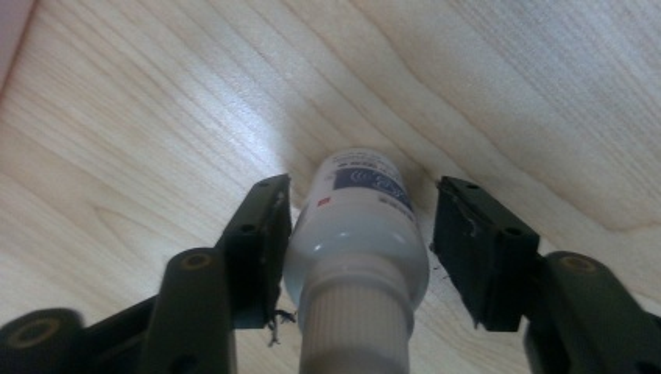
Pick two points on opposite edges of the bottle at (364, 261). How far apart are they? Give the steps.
Real span ≈ 3.0 cm
Edge pixels: (284, 261), (427, 261)
Apparent span = 427 − 284 = 143 px
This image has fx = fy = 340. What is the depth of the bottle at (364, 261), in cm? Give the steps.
Depth = focal length × real span ÷ apparent span = 340 × 3.0 ÷ 143 = 7.1 cm
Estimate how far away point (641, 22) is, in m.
0.091
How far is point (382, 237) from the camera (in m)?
0.066
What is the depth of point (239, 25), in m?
0.100
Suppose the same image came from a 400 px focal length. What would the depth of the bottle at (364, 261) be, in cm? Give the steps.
Depth = focal length × real span ÷ apparent span = 400 × 3.0 ÷ 143 = 8.4 cm
